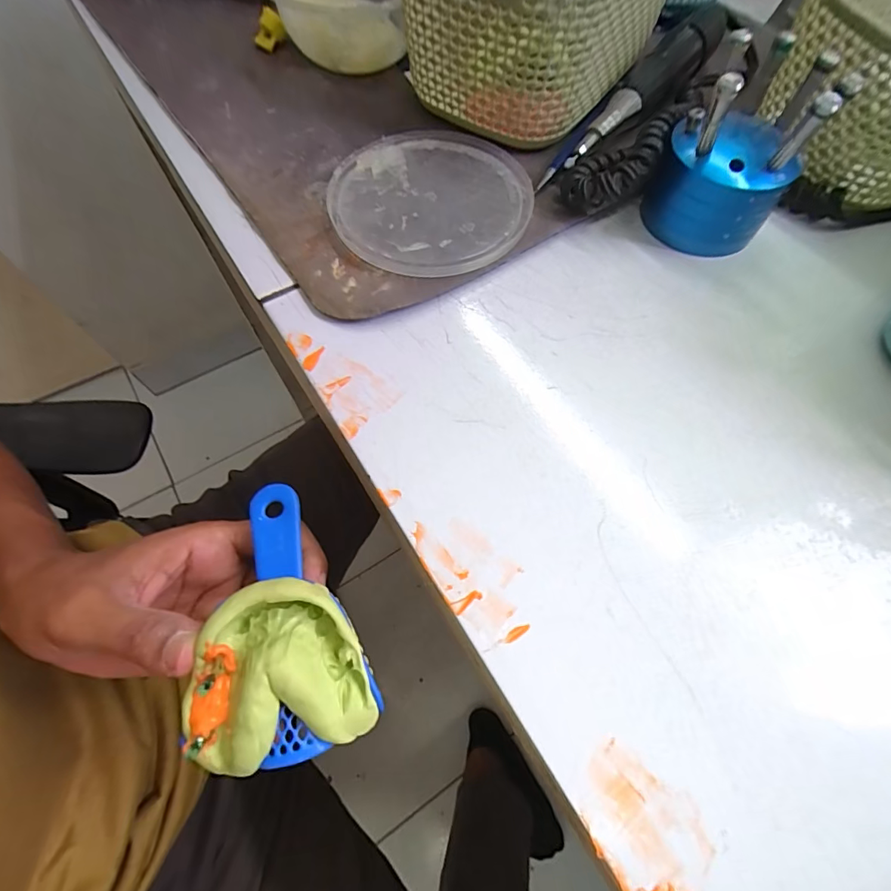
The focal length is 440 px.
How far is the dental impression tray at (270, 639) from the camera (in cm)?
17.2
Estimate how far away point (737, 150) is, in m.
0.17
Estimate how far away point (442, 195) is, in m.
0.23
